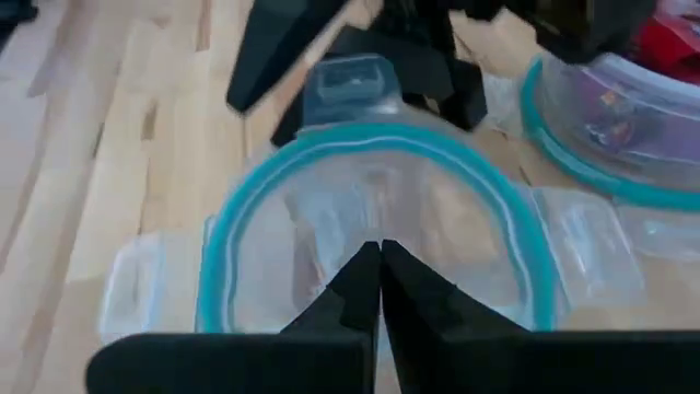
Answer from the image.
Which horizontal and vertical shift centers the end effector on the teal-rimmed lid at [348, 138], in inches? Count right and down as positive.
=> [-0.4, -1.2]
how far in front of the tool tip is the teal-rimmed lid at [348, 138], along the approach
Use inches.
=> 1.2
